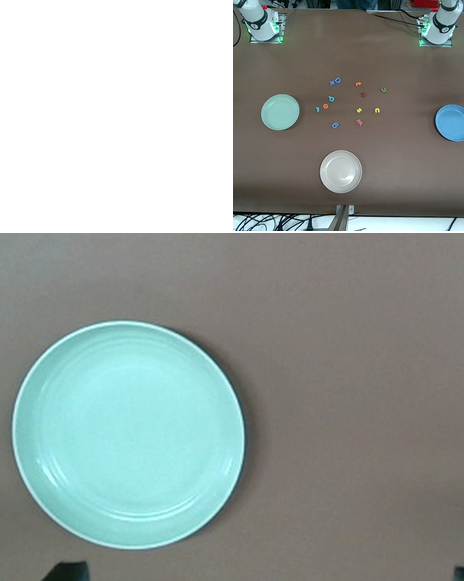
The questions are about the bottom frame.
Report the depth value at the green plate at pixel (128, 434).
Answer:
54.6cm
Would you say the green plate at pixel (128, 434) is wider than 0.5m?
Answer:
nope
